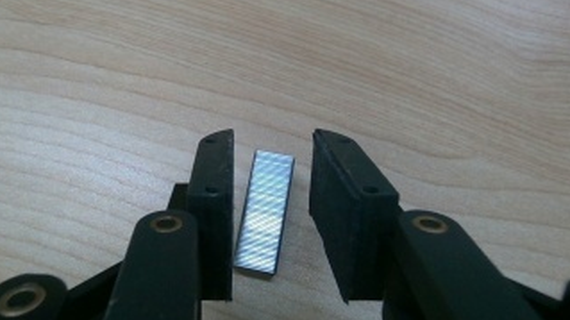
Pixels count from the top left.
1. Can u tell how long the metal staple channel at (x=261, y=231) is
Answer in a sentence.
I'd say 1.4 inches.
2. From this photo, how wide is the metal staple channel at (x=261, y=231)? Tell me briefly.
Somewhere near 0.5 inches.
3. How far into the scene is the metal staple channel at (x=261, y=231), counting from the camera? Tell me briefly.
Estimated at 4.4 inches.
